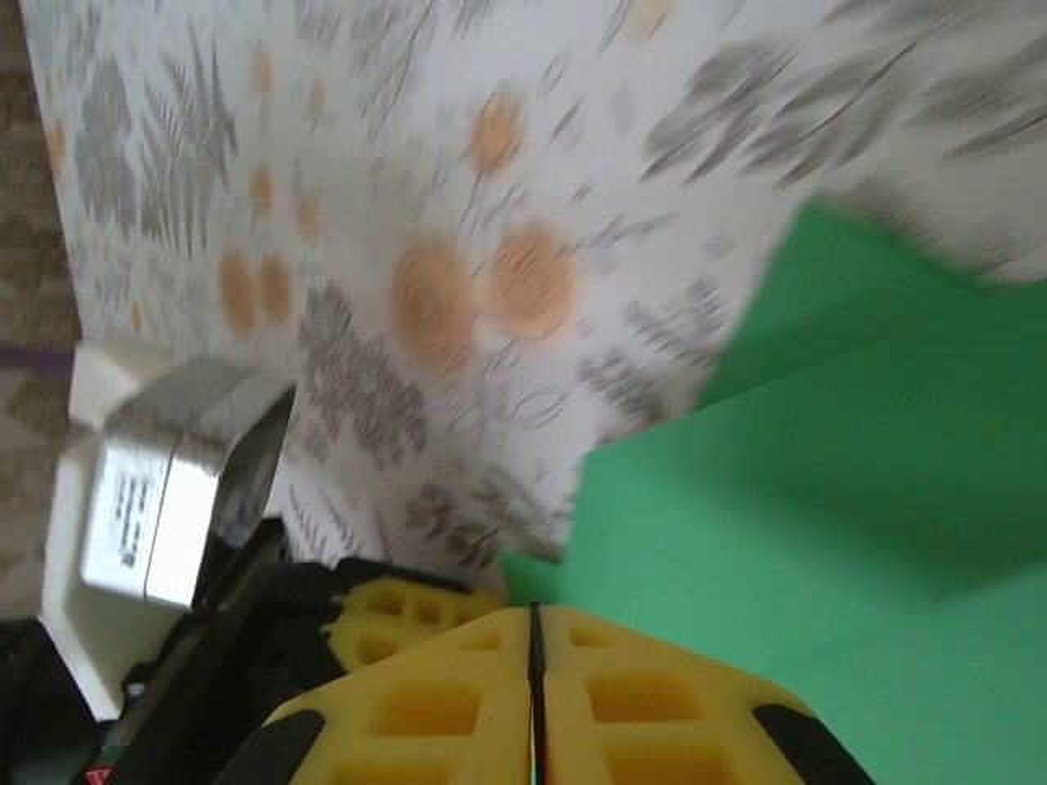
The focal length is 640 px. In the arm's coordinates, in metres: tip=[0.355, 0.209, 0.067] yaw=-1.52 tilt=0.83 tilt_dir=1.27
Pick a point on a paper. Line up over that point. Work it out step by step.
Paper: pixel (817, 491)
Where the gripper would land: (717, 532)
Error right in the picture ≈ 0.019 m
Error up in the picture ≈ 0.013 m
Picture right, in the arm's axes = (cos(yaw), sin(yaw)) = (cos(-1.52), sin(-1.52)) = (0.051, -0.999)
Picture up, in the arm's axes = (-sin(yaw), cos(yaw)) = (0.999, 0.051)
Move = error right × picture right + error up × picture up = 0.019 × (0.051, -0.999) + 0.013 × (0.999, 0.051) = (0.014, -0.018) m
New position = tip + move = (0.355, 0.209) + (0.014, -0.018) = (0.369, 0.191) m
Length of the move = √(0.014² + (-0.018)²) = 0.023 m
Lined up already (within 0.02 m)? 0.023 ≥ 0.02, so no
